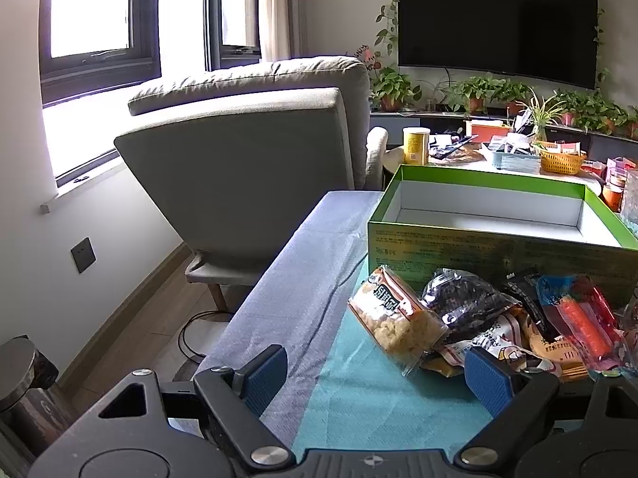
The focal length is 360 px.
Pulling the pink sausage packet at (589, 326) to centre it in the picture: is the trailing edge its right or left side?
(A) right
(B) left
A
Using clock directions with 12 straight ahead, is the open green box at (493, 254) nearer 3 o'clock or 9 o'clock for someone behind the camera facing the same way?
(A) 3 o'clock
(B) 9 o'clock
A
